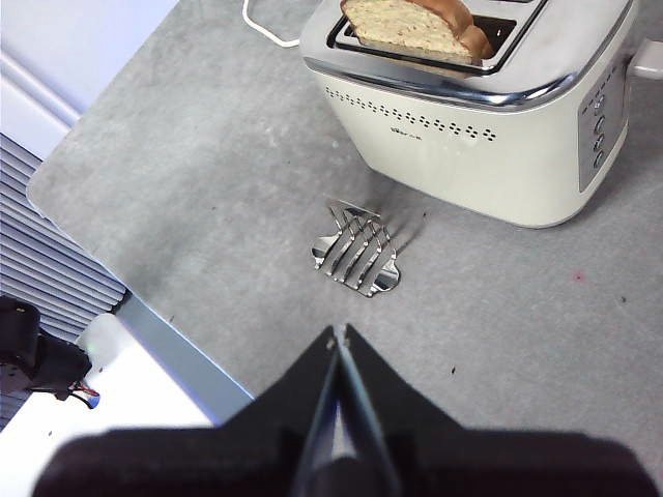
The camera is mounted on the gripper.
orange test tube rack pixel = Not in this picture.
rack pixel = [356, 251]
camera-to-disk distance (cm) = Not in view.
